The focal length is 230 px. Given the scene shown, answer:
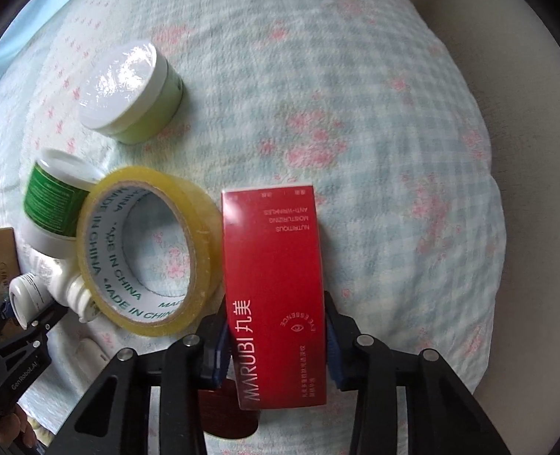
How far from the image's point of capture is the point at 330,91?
0.478 ft

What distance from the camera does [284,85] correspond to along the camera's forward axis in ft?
0.479

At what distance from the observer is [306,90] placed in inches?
5.74

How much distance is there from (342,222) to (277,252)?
2.96 inches

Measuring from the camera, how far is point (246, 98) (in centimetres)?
14.7

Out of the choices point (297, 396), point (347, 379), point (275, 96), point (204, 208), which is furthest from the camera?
point (275, 96)

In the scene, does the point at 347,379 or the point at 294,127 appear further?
the point at 294,127

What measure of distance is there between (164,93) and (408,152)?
18.1 cm

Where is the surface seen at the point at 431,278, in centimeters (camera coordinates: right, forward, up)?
(12.5, 15.4, -4.0)

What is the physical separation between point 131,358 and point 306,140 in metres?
0.157

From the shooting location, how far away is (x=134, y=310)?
11.6 cm

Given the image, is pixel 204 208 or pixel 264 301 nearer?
pixel 264 301

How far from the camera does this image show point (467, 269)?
0.513 ft

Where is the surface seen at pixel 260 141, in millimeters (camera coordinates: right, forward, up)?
(-13, 149, 59)

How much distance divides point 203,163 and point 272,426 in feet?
0.794

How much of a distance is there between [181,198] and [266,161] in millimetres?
66

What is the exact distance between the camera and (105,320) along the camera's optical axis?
0.501 feet

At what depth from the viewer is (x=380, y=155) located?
0.486 ft

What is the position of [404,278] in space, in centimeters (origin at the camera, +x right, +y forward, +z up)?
(9.7, 15.3, -3.8)

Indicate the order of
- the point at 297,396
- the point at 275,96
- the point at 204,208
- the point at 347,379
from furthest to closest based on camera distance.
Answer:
the point at 275,96 → the point at 204,208 → the point at 297,396 → the point at 347,379

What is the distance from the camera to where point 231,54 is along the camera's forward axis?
144 mm

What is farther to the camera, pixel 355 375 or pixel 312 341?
pixel 312 341

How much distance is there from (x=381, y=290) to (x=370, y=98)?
0.148m
